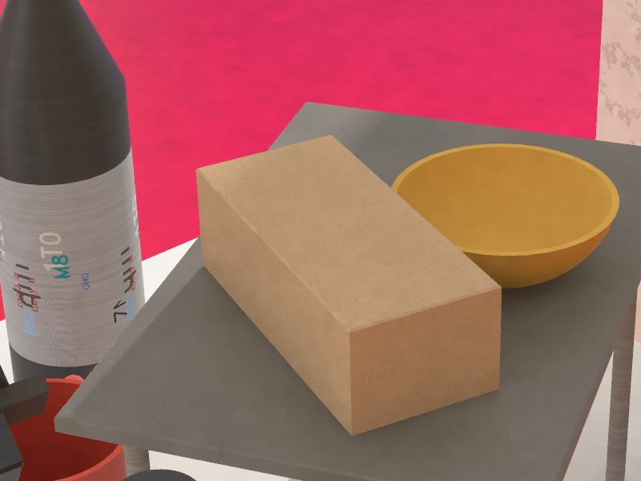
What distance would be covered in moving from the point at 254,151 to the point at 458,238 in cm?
249.7

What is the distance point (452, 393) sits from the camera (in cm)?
71.1

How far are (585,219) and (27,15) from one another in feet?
0.975

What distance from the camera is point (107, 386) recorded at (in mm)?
732

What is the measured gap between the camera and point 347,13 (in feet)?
12.487

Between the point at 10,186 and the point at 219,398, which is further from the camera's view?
the point at 10,186

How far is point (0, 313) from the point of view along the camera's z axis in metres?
2.863

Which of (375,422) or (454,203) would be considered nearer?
(375,422)

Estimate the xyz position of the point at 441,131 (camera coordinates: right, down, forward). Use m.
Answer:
(0.059, -0.053, 0.909)

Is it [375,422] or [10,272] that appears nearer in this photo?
[375,422]

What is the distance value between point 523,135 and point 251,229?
0.212 metres

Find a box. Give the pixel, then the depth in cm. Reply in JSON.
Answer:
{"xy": [349, 283], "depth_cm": 70.1}

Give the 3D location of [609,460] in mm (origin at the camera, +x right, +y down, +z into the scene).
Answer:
(146, 111, 949)

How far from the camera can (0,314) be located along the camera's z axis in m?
2.861

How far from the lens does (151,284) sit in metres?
1.139

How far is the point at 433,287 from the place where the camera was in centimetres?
69.7

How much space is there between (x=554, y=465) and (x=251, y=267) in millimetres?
150

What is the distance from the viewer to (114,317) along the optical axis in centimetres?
99.0
